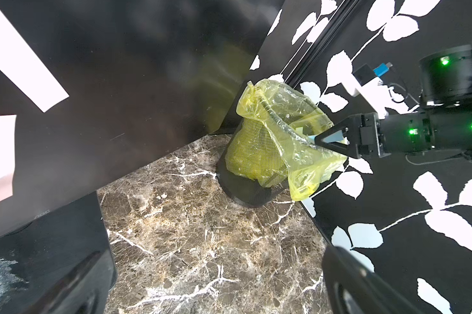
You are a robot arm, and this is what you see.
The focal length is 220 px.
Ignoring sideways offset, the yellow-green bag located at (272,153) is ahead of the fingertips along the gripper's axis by 14 inches.
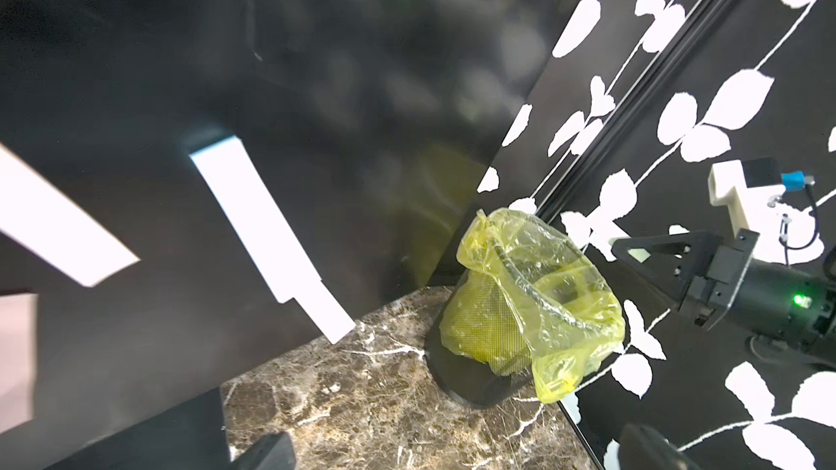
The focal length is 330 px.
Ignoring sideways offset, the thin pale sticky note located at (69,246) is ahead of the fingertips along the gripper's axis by 2 inches.
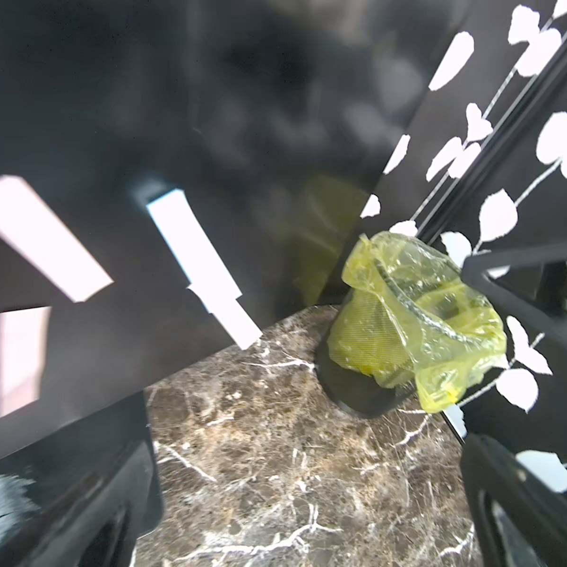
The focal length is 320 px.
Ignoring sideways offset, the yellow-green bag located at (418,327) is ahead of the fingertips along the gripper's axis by 12 inches.
